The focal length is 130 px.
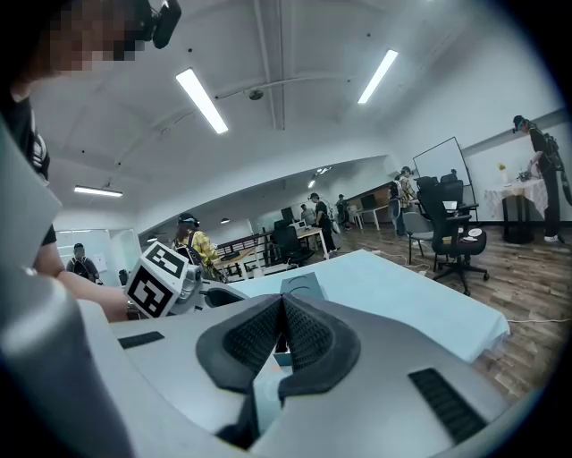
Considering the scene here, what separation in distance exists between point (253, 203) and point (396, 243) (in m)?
4.259

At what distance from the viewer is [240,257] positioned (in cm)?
217.8

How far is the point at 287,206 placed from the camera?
4.666 m

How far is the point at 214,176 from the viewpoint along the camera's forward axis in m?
3.031

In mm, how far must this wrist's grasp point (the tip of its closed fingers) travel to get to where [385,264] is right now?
647

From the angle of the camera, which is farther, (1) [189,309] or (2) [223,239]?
(2) [223,239]

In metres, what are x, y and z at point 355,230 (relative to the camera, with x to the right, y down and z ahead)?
(2.823, 0.147, 5.093)

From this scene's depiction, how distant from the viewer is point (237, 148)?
2.996 m

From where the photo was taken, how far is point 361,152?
304.6 centimetres

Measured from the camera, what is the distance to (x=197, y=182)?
9.919 ft

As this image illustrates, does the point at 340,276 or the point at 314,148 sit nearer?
the point at 340,276

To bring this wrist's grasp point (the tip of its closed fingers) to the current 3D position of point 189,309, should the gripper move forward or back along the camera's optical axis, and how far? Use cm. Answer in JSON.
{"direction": "forward", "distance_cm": 3.6}

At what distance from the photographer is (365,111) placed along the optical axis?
260.1 centimetres

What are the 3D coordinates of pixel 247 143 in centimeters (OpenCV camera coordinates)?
(-94.4, -206.7, 299.6)

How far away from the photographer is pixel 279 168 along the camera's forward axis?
307.9cm

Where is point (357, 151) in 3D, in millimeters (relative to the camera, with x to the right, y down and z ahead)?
(1890, -1973, 3049)

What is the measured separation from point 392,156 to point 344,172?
2563 millimetres

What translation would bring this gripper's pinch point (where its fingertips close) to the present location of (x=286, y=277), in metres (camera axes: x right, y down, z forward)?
(0.015, 0.253, 0.675)

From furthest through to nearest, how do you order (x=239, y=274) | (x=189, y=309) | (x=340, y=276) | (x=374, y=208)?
(x=374, y=208)
(x=239, y=274)
(x=340, y=276)
(x=189, y=309)

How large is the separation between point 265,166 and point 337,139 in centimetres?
199.6

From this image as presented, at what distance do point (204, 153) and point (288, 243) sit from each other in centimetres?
311.9

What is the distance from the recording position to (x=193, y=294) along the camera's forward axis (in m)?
0.166

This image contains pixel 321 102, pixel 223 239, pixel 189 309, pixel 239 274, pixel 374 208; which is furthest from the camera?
pixel 223 239

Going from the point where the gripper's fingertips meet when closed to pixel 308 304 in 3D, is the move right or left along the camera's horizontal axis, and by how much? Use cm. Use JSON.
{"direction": "right", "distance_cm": 2.4}

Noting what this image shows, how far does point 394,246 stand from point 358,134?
3.018 m

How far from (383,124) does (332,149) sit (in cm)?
181.3
